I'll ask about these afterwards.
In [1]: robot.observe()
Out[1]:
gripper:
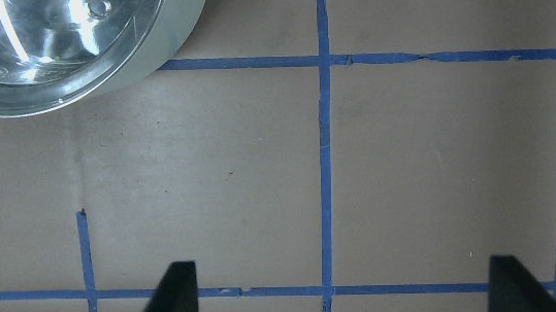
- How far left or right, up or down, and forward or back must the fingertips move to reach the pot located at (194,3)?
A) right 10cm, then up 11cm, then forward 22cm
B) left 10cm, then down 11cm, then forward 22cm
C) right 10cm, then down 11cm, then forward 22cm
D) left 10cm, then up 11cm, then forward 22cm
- D
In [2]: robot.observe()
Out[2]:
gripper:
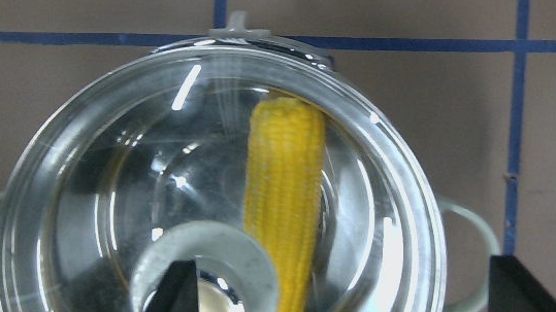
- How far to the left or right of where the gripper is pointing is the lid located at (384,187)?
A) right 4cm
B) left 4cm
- A
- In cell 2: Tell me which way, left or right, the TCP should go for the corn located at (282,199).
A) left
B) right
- A
